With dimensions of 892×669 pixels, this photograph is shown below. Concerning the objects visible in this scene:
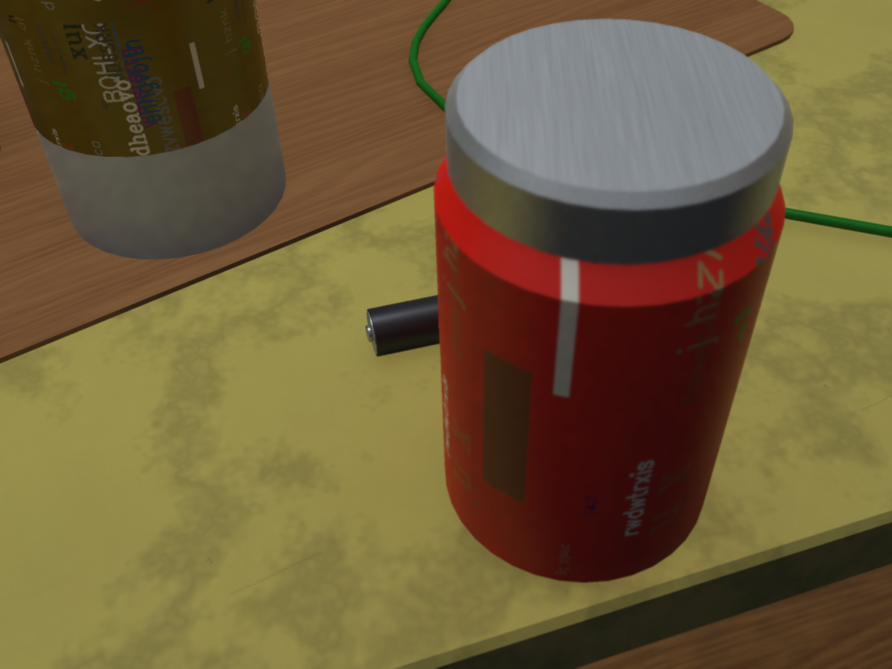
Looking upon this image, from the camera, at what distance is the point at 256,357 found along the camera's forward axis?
281 mm

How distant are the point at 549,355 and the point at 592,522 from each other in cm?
5.0

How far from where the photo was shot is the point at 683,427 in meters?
0.185

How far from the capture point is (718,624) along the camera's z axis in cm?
117.3

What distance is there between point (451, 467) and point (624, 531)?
0.043 metres

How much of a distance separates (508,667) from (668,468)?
0.068 m

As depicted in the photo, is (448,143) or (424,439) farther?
(424,439)

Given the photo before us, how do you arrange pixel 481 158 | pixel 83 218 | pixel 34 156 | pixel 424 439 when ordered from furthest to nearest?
pixel 34 156 → pixel 83 218 → pixel 424 439 → pixel 481 158

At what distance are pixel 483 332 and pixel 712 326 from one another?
4.1 cm

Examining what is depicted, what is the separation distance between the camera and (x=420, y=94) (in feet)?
1.246

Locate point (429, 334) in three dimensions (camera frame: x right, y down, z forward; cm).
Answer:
(-0.5, 0.0, 27.4)

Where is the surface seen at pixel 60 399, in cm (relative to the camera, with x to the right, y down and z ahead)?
(-11.0, 1.9, 27.1)

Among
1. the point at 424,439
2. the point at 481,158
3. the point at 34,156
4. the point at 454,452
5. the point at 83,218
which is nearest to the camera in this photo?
the point at 481,158

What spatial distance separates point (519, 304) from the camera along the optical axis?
0.164m

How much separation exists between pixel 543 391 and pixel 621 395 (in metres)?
0.014

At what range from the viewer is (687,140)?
0.511ft

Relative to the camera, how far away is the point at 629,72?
0.172 meters

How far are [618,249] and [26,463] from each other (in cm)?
18.0

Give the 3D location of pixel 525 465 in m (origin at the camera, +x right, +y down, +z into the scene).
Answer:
(0.016, 0.027, 0.194)

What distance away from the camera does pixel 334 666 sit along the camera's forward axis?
0.697 ft

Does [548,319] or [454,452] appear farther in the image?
[454,452]

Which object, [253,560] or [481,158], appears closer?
[481,158]

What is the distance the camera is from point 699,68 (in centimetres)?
17.2
